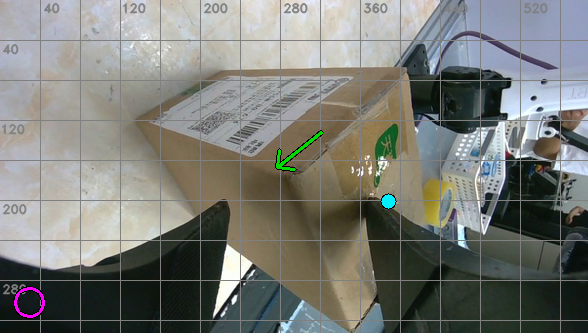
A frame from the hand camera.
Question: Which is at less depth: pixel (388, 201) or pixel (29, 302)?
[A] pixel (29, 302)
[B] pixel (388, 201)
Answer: A

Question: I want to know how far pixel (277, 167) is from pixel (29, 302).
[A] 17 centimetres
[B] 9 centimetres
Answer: B

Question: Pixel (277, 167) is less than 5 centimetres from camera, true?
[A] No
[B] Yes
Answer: A

